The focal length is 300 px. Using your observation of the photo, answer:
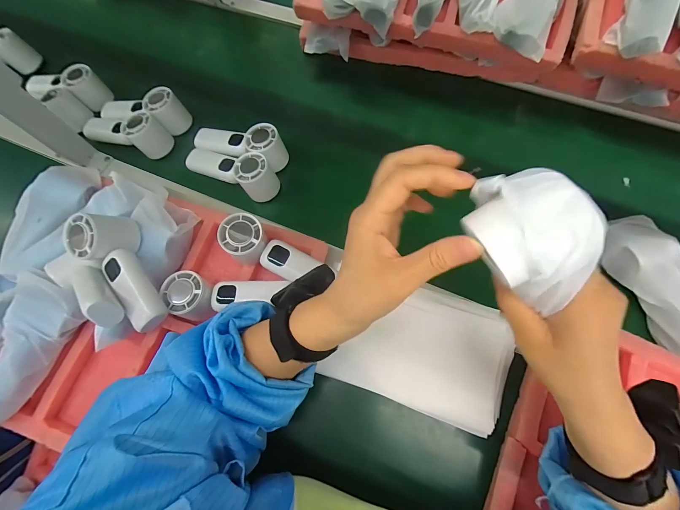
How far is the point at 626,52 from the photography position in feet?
1.358

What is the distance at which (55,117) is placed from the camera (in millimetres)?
469

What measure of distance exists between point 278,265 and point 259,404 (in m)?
0.158

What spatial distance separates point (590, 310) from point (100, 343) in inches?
18.43

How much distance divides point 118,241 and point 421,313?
1.253 feet

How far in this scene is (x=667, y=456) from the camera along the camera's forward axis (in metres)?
0.232

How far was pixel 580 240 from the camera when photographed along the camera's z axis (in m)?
0.161

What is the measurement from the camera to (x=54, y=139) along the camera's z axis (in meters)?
0.472

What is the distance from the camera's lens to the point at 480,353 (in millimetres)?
367

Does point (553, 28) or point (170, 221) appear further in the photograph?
point (553, 28)

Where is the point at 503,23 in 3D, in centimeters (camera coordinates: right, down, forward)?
(23.4, -33.1, 43.6)

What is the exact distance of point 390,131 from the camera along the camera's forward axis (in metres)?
0.620

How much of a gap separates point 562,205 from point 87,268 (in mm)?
456

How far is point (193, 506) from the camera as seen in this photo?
17.4 centimetres

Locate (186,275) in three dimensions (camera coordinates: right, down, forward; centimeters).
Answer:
(-19.3, 2.6, 38.4)

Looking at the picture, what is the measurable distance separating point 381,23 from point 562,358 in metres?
0.507

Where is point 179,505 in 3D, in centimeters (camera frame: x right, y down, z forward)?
(-9.2, 14.4, 17.5)

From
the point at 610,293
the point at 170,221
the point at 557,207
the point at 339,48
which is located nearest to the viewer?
the point at 557,207

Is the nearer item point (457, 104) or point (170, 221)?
point (170, 221)

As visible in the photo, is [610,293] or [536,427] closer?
[610,293]

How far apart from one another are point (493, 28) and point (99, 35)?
73.9 cm

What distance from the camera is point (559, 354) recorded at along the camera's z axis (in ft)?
0.710

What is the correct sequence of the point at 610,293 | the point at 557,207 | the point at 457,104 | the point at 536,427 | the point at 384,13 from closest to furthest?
the point at 557,207
the point at 610,293
the point at 536,427
the point at 384,13
the point at 457,104
